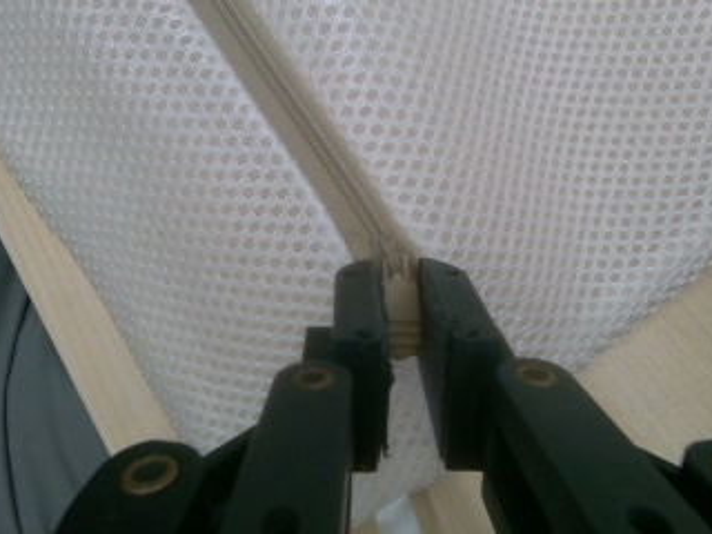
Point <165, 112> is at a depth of 117 millimetres.
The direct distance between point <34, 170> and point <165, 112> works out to 65 millimetres.
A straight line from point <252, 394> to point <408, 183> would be 61 millimetres long.
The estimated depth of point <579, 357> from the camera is 134 millimetres.
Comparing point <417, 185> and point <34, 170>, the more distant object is point <34, 170>.
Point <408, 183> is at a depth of 114 millimetres.
